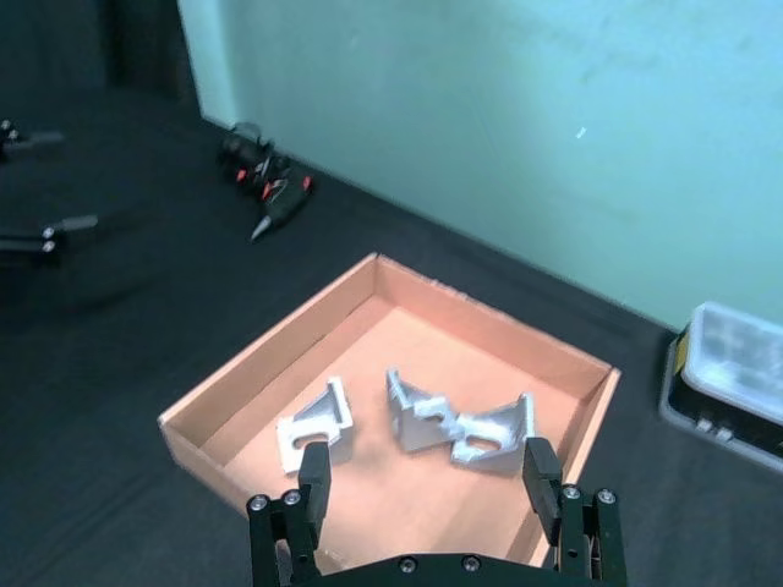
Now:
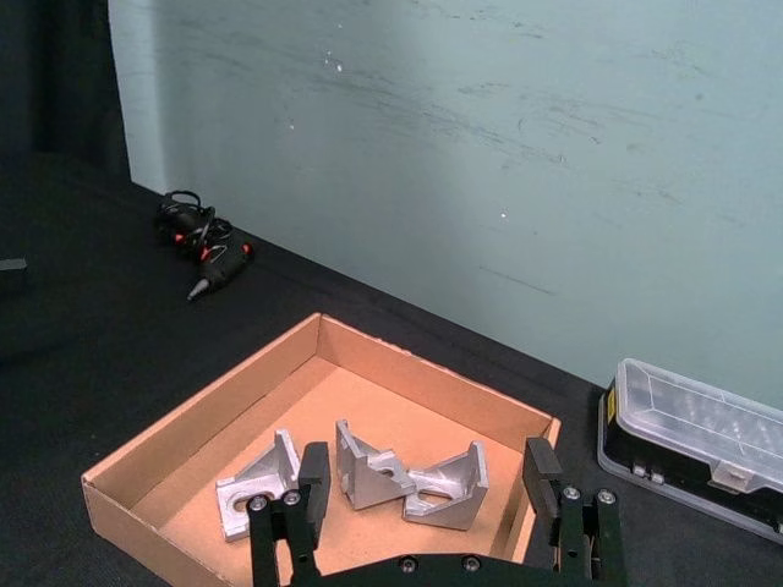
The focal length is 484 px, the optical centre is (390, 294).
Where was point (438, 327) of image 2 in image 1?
[500, 263]
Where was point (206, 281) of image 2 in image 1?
[268, 220]
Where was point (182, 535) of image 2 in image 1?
[248, 468]
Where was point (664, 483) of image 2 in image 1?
[732, 439]
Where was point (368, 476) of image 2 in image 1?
[416, 424]
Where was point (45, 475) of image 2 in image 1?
[134, 408]
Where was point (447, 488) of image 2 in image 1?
[496, 435]
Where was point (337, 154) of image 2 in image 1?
[401, 69]
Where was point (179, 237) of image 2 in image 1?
[241, 174]
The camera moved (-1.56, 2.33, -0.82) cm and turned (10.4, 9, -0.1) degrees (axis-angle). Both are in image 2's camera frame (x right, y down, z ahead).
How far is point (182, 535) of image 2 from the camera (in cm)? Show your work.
Same point in image 1: (248, 468)
Lens distortion: small
Without the rotation = (248, 468) rotated by (-10.4, -9, 0.1) degrees = (142, 591)
Shift in y = 591 - 535 = 56 px
Pixels from centre = 591 - 294 = 297 px
Depth = (focal length * move down - pixels from centre * move ahead) / shift = (484 * 2.33 - 297 * (-0.82)) / 56 = (1127.72 - (-243.54)) / 56 = 1371.26 / 56 = 24.5 cm
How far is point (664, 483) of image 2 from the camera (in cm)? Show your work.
Same point in image 1: (732, 439)
Lens distortion: small
Without the rotation = (732, 439) rotated by (-10.4, -9, 0.1) degrees = (647, 523)
Shift in y = 523 - 483 = 40 px
Pixels from centre = 523 - 294 = 229 px
Depth = (focal length * move down - pixels from centre * move ahead) / shift = (484 * 2.33 - 229 * (-0.82)) / 40 = (1127.72 - (-187.78)) / 40 = 1315.5 / 40 = 32.9 cm
